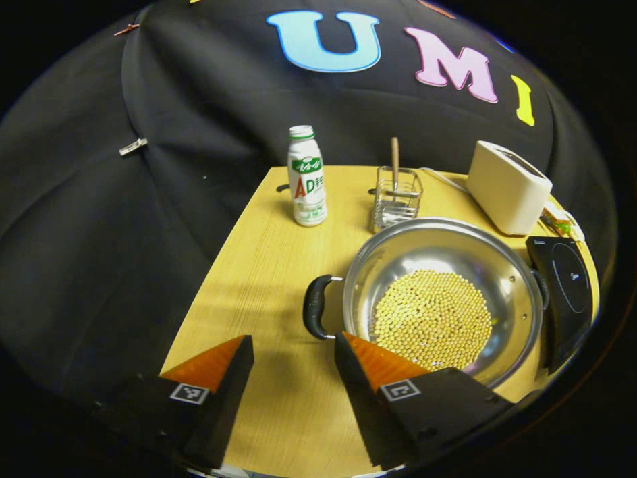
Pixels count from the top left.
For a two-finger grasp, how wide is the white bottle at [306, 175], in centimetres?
5.6 centimetres
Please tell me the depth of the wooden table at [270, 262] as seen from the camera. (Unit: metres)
0.336 metres
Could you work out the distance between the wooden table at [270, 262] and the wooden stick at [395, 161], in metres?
0.306 metres
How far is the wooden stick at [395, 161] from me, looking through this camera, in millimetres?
342 millimetres
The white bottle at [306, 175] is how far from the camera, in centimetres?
32.4 centimetres
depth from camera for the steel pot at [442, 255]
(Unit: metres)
0.283 metres
